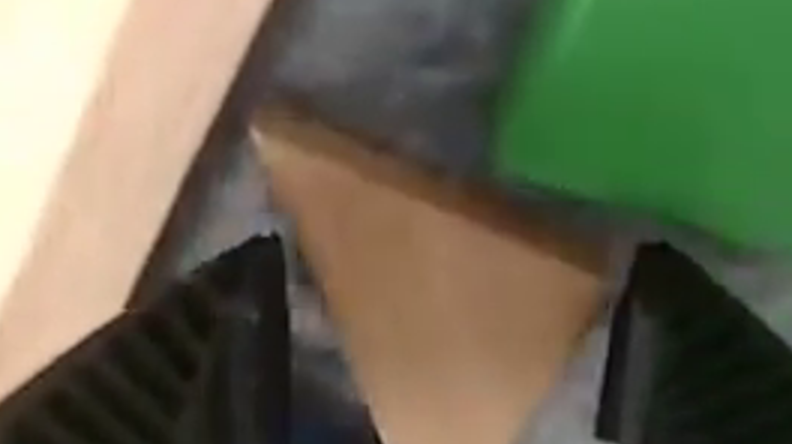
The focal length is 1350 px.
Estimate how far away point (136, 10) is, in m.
0.10
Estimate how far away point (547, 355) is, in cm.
11.8
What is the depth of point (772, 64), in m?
0.11
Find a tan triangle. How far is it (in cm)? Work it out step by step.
Location: (466, 307)
Edges: (343, 339), (567, 243)
Span in pixels = sqrt((567 - 343)^2 + (339 - 243)^2) = 244 px
Real span: about 2.1 cm
Depth = focal length * real span / span in pixels = 1350 * 2.1 / 244 = 11.6 cm
